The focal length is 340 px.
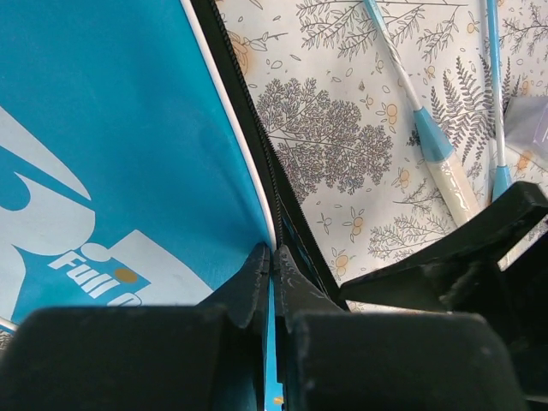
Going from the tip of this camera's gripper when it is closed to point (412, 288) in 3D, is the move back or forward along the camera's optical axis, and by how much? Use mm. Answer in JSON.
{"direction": "forward", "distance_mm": 50}

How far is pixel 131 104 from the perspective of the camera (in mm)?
135

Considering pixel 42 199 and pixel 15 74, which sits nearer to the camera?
pixel 15 74

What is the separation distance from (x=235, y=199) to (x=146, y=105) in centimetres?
5.2

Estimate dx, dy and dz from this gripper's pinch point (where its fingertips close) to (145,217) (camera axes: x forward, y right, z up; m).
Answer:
(0.005, -0.058, 0.015)

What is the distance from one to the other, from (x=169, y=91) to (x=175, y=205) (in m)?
0.05

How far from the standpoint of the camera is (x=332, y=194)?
26.6 centimetres

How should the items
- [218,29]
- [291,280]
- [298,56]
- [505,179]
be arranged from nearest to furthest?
[291,280]
[218,29]
[298,56]
[505,179]

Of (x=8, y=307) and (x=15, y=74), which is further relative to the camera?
(x=8, y=307)

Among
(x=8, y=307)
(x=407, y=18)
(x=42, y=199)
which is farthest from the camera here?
(x=407, y=18)

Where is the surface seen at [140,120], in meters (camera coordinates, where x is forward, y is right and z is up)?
(0.138, -0.056, 0.037)

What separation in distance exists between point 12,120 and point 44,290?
0.290 ft

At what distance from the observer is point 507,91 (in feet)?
1.08

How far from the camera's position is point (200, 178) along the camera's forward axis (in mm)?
143

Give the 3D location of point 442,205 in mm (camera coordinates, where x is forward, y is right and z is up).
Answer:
(330, 166, 3)

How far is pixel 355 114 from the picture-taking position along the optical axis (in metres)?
0.26

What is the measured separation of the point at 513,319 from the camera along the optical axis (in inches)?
6.53

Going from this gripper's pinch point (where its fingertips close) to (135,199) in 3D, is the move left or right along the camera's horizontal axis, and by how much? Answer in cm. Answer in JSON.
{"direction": "left", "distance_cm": 6.2}

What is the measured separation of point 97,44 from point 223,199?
7.7cm

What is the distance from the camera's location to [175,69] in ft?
0.42

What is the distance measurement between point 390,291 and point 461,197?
154mm

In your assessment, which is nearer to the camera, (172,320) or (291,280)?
(172,320)

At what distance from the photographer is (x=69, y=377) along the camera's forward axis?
3.0 cm

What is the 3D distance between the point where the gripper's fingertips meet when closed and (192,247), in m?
0.04

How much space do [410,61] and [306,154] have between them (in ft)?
0.39

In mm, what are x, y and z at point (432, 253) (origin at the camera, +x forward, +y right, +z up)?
(187, 89, -25)

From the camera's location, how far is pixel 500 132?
1.089 feet
